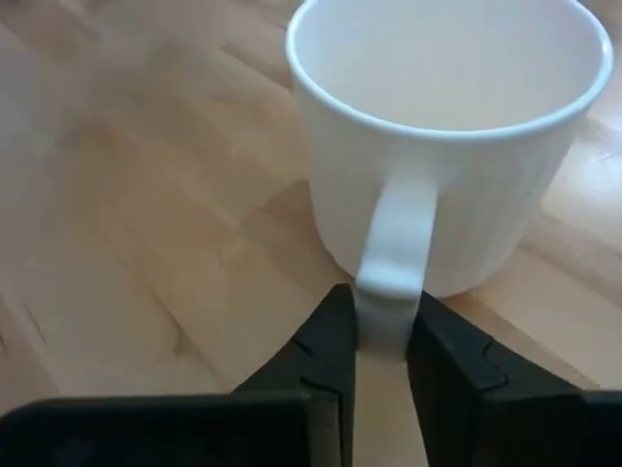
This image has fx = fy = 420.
Operator: For this image, determine the depth of the surface at (217, 188).
Robot: About 21.6 centimetres
Operator: How far is the surface at (149, 186) from me, looking through this camera?
Robot: About 22.3 centimetres
Operator: Estimate how far from the lens the surface at (141, 112) is.
Robot: About 26.1 centimetres
Operator: How far apart are the surface at (217, 188) and the surface at (60, 201) in real space, point to point?
Robot: About 8.0 centimetres
Operator: Compared with the surface at (60, 201), is the surface at (511, 385) closer to the camera?
Robot: Yes
Operator: Say the depth of the surface at (58, 266).
Robot: About 19.9 centimetres
Operator: The surface at (201, 366) — depth?
Robot: About 16.3 centimetres
Operator: Using depth, how far is the surface at (141, 112) from the surface at (149, 186)?
Robot: About 6.4 centimetres
